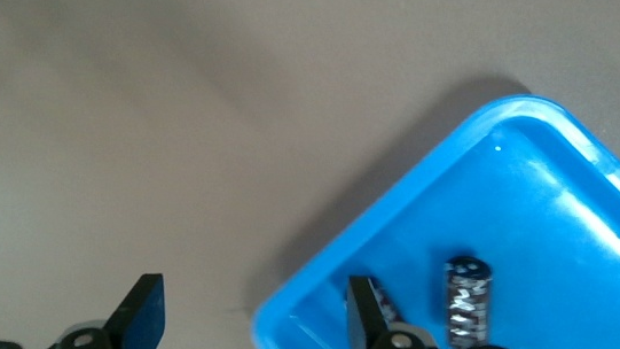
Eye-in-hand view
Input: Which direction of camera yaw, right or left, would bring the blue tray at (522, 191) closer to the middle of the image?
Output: Right.
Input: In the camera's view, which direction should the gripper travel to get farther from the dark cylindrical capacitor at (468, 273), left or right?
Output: Left.
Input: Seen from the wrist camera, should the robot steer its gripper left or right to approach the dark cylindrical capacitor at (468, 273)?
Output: Right.
